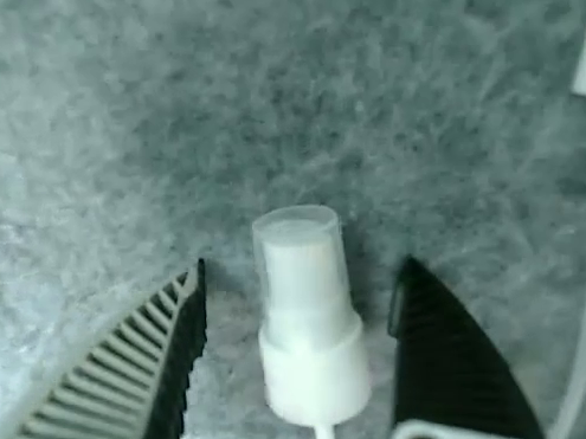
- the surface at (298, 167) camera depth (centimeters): 12.6
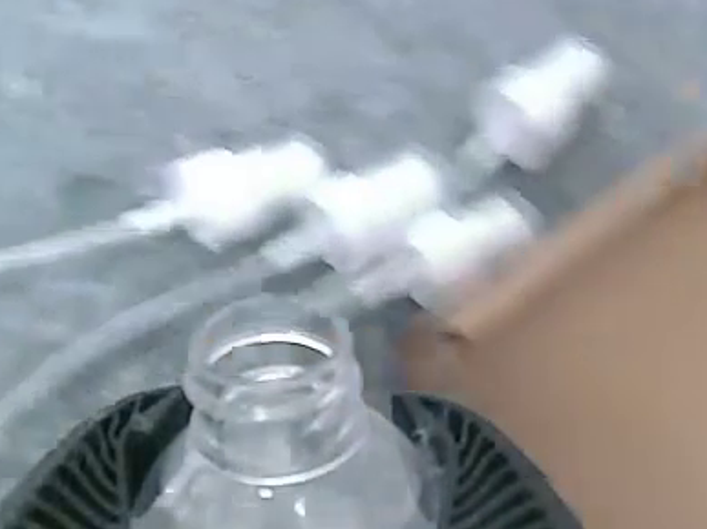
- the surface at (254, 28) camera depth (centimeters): 26.1
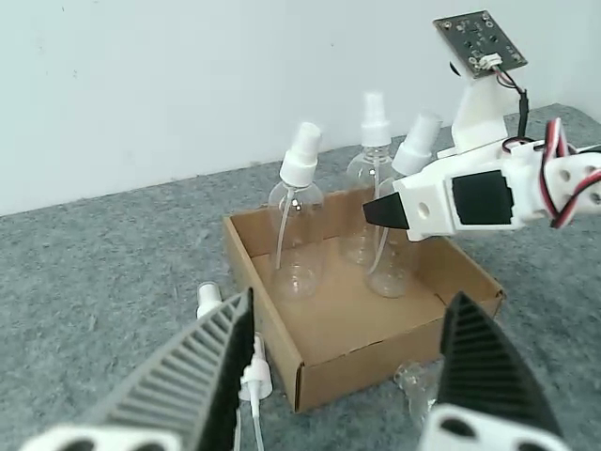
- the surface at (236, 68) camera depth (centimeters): 53.6
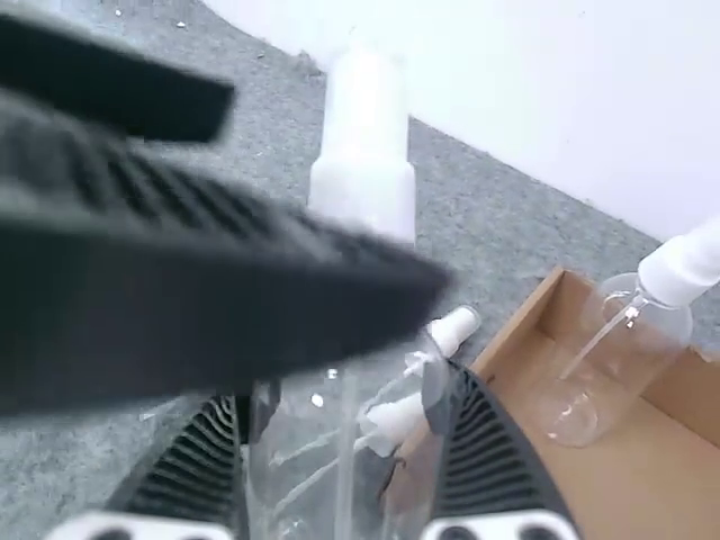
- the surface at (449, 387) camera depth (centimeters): 11.2
